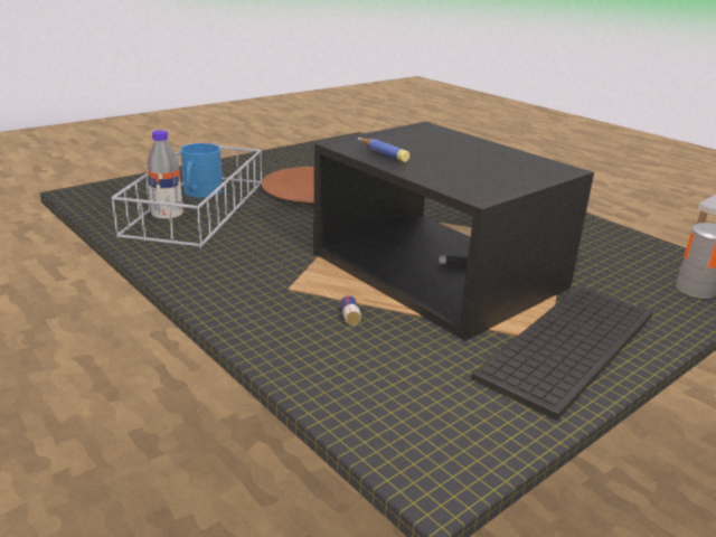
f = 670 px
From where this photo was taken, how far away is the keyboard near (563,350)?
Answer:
38.7 inches
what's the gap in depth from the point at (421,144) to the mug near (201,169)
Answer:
11.7 inches
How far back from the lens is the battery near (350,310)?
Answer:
41.2 inches
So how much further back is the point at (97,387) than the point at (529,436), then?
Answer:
53.8 inches
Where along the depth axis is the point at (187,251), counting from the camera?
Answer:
50.0 inches
